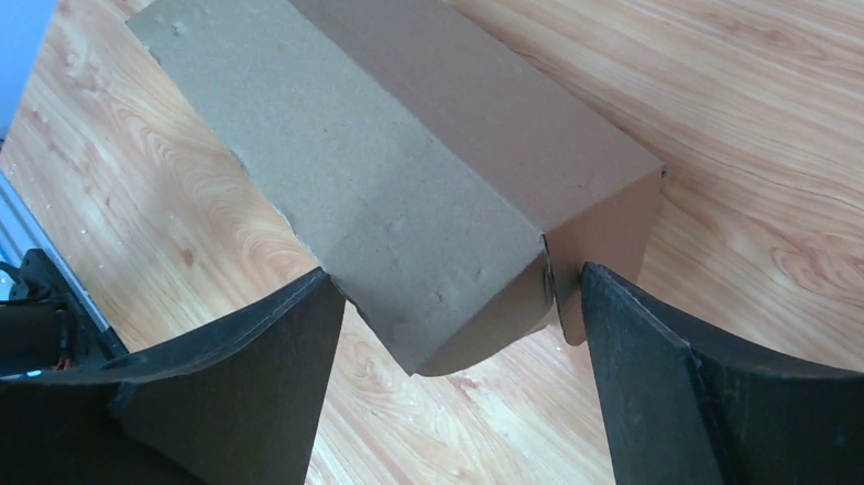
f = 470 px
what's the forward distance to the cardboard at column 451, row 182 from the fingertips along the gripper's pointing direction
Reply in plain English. For the fingertips to be even with the cardboard at column 451, row 182, the arm must advance 0.012 m.
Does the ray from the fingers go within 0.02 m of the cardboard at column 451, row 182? Nope.
